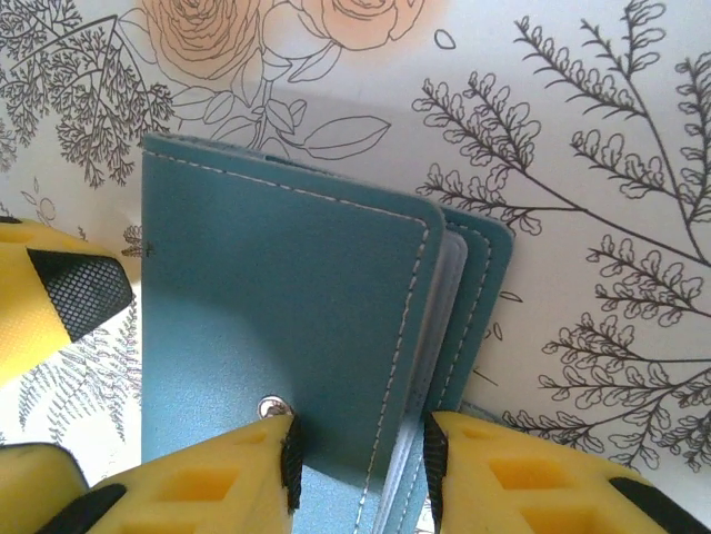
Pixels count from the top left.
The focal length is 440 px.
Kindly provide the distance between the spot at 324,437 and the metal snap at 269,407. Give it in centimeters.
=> In the real scene, the spot at 324,437 and the metal snap at 269,407 are separated by 1.4 centimetres, point to point.
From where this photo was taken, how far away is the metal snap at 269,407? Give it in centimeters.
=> In this image, the depth of the metal snap at 269,407 is roughly 9.3 centimetres.
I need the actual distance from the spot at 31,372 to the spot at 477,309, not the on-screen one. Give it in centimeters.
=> The 3D distance between the spot at 31,372 and the spot at 477,309 comes to 17.9 centimetres.
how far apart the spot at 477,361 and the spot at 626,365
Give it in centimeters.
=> The estimated distance from the spot at 626,365 to the spot at 477,361 is 2.8 centimetres.
